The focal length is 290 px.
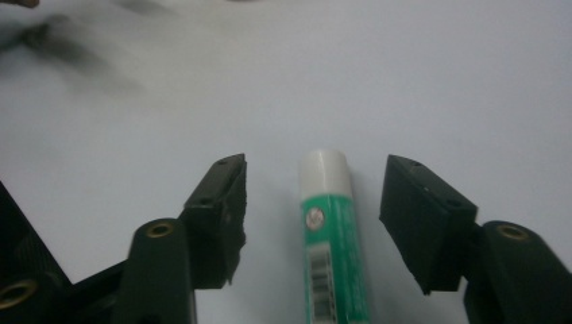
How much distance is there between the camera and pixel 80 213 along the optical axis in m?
0.174

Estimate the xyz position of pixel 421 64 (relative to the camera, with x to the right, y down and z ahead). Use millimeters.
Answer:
(95, -68, 203)

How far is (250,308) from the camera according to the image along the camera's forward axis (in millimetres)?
134

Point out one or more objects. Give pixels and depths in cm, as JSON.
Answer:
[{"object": "glue stick", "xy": [335, 243], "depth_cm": 12.0}]

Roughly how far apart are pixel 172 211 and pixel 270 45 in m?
0.151

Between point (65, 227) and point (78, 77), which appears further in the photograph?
point (78, 77)

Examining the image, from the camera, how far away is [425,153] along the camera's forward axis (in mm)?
165

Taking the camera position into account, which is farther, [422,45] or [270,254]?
[422,45]

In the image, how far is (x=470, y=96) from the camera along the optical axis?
18.2 cm

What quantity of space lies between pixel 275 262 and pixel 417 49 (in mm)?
178

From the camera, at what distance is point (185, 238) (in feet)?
0.208

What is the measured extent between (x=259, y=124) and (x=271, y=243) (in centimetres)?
8.0

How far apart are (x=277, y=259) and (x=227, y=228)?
0.076m

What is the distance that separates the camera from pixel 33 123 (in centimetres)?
22.5

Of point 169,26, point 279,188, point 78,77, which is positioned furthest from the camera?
point 169,26

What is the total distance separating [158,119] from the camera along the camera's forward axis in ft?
0.685

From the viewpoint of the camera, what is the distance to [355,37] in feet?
0.750

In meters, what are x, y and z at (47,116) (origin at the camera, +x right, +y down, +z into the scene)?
(-0.185, -0.035, 0.227)
